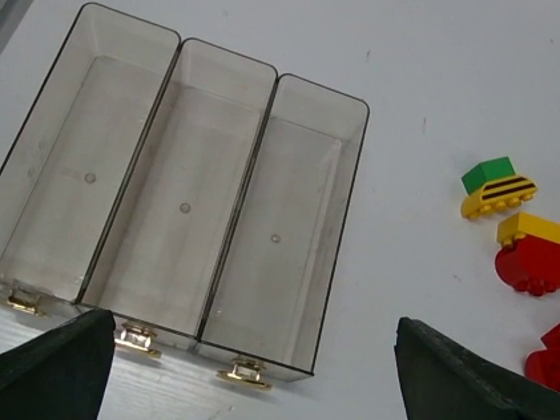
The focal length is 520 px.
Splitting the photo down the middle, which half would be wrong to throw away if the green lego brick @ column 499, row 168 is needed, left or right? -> right
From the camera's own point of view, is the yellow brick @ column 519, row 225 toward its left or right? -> right
